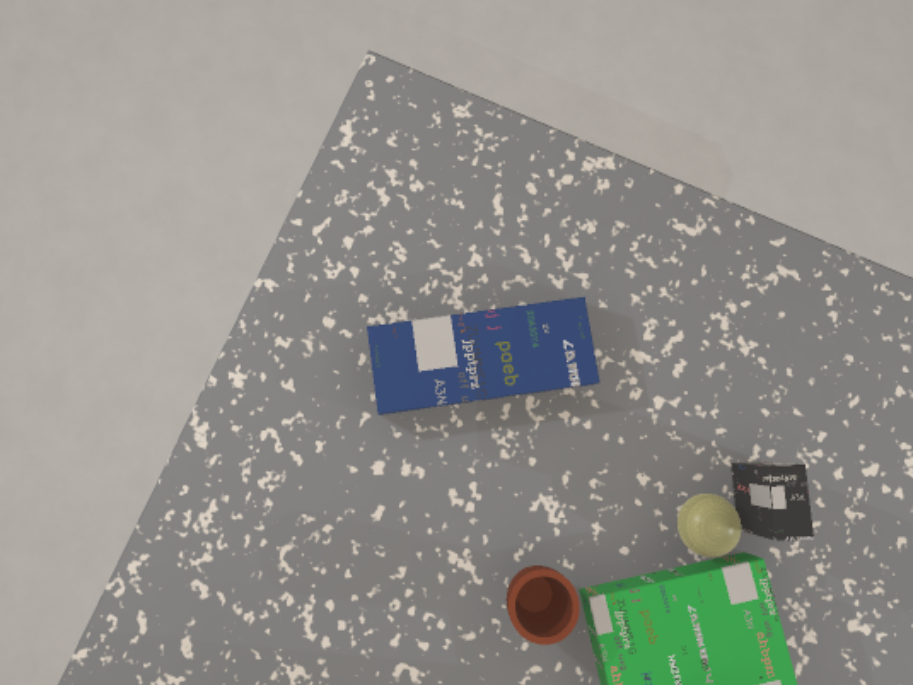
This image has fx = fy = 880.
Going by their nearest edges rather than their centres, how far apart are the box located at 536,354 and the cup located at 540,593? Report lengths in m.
0.116 m
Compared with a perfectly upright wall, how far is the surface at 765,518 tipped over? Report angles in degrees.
0 deg
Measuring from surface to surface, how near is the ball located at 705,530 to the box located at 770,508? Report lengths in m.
0.006 m
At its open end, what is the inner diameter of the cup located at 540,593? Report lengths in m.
0.037 m
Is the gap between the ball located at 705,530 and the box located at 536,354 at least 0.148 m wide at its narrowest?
no
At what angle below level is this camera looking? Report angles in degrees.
83 deg
